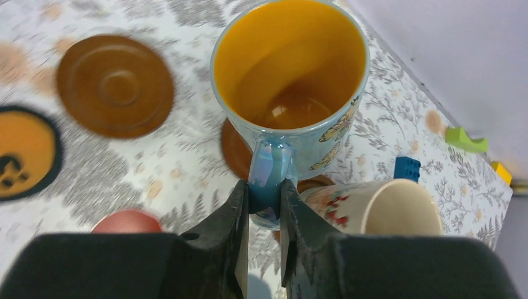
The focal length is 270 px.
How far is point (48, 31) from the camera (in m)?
0.262
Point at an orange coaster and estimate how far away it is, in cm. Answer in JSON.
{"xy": [114, 81], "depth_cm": 27.4}
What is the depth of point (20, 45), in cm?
25.3
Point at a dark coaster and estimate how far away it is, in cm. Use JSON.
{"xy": [30, 136], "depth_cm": 24.8}
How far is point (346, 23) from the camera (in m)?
0.135
